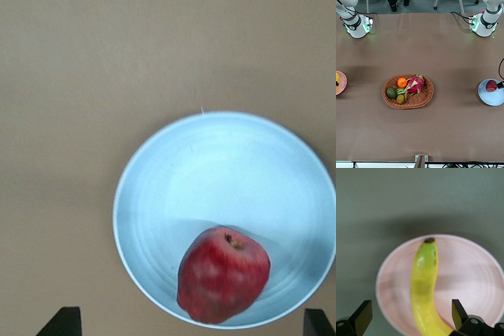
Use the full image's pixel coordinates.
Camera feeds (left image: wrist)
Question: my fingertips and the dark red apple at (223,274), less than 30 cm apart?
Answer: Yep.

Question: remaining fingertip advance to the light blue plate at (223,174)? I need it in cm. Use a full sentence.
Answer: Counting only the direction the gripper points, the light blue plate at (223,174) is ahead of the jaw tips by 18.5 cm.

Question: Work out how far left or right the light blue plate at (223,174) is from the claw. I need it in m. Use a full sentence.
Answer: The off-center distance of the light blue plate at (223,174) from the gripper centerline is 0.017 m to the right.

